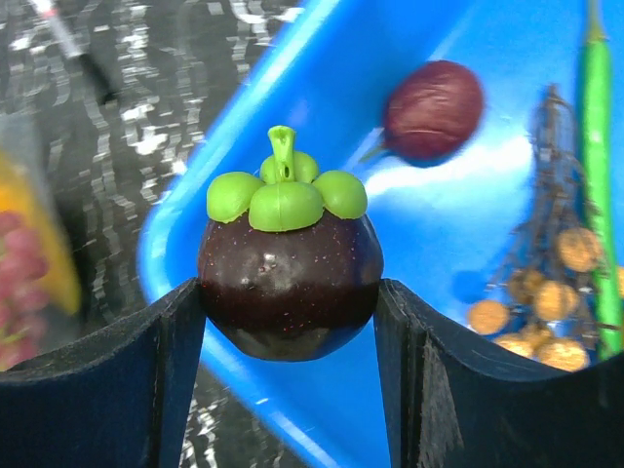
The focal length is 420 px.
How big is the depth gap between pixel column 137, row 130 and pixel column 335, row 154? 6.1 cm.
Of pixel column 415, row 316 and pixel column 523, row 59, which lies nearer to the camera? Pixel column 415, row 316.
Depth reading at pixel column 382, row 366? 13.5 cm.
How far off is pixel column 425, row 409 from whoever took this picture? 8.8 cm.
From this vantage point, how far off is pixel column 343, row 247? 12.4 cm.
